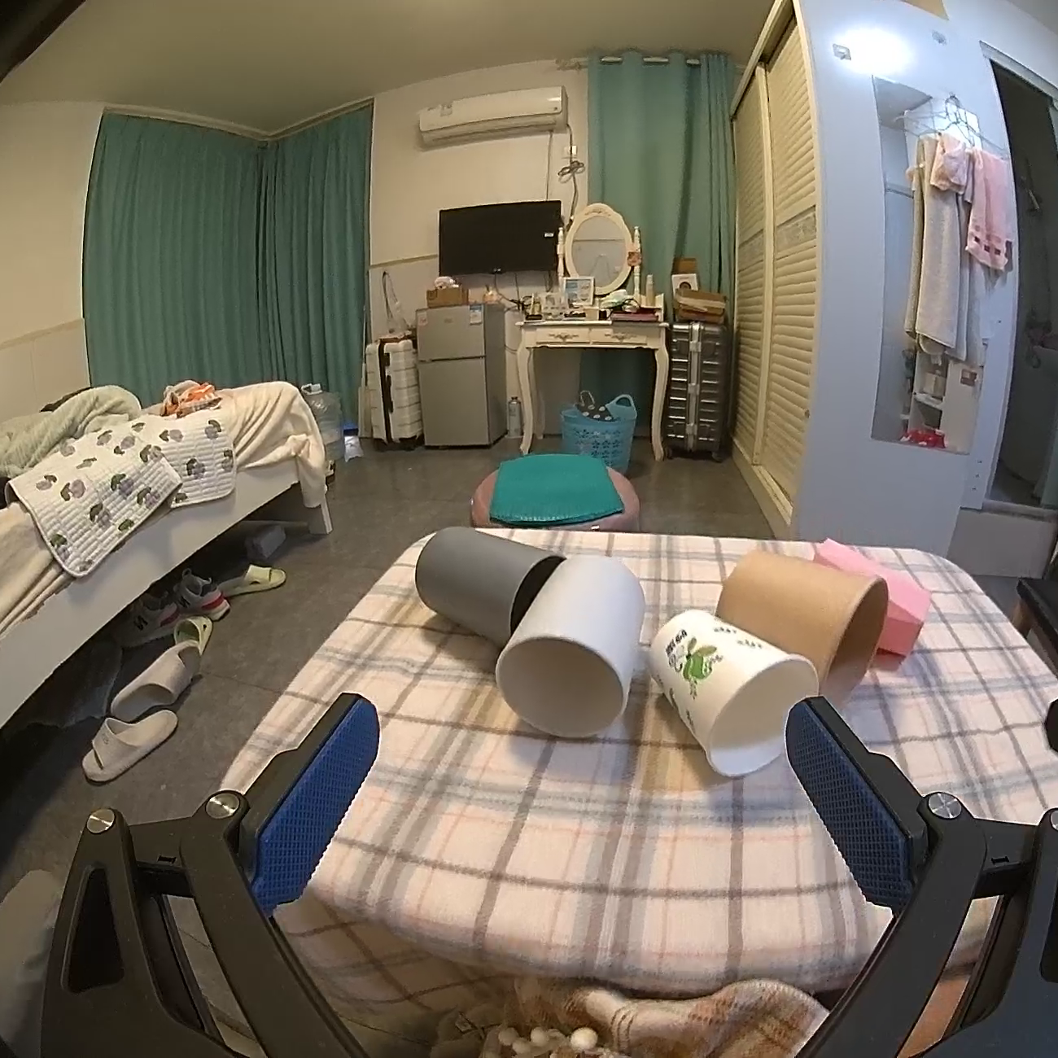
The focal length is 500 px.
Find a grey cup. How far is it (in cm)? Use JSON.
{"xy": [478, 578], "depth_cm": 31.9}
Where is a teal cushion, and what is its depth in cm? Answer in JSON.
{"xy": [538, 490], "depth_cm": 74.3}
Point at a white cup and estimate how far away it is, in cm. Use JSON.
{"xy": [732, 684], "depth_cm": 21.7}
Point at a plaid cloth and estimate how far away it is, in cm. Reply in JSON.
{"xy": [492, 850], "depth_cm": 20.1}
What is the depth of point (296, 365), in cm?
299.1
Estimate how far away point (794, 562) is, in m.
0.29
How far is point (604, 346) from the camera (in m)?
2.31
